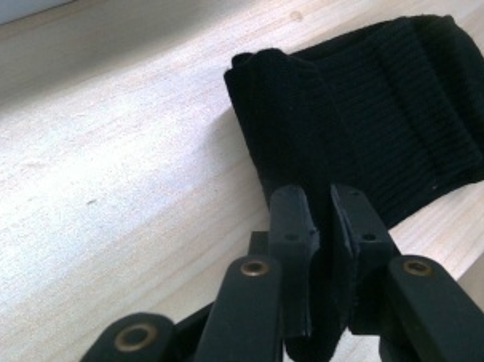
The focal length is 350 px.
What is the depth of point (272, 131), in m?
0.101
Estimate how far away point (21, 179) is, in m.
0.119
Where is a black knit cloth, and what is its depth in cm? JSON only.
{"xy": [361, 109], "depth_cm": 14.1}
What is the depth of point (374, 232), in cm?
7.8
